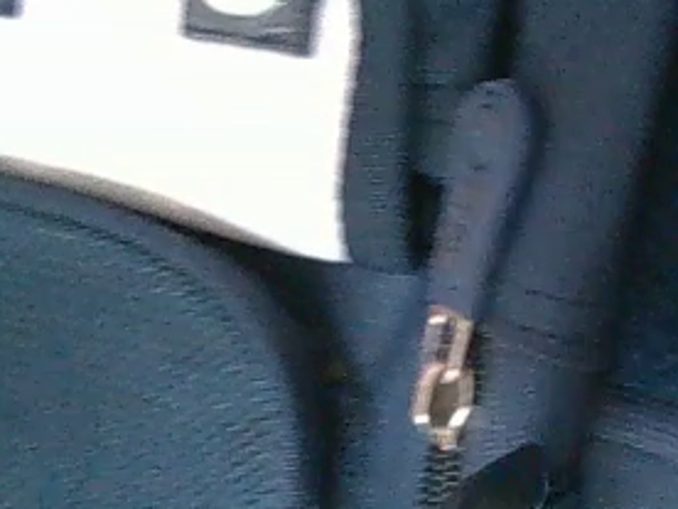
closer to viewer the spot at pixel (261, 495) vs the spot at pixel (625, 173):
spot at pixel (625, 173)
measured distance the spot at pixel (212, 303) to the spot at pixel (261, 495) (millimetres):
31
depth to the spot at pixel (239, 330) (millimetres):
152
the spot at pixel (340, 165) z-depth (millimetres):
142
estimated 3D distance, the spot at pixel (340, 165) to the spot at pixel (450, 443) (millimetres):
43
